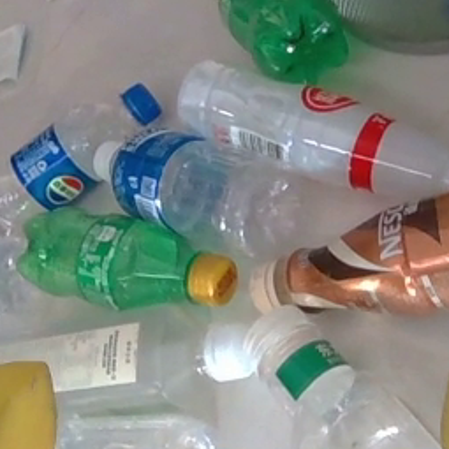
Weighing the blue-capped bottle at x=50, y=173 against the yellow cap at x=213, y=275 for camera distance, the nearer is the yellow cap.
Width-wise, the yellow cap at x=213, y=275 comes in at 2.9 centimeters.
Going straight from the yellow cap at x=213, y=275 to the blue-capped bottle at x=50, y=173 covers 17.1 centimeters.
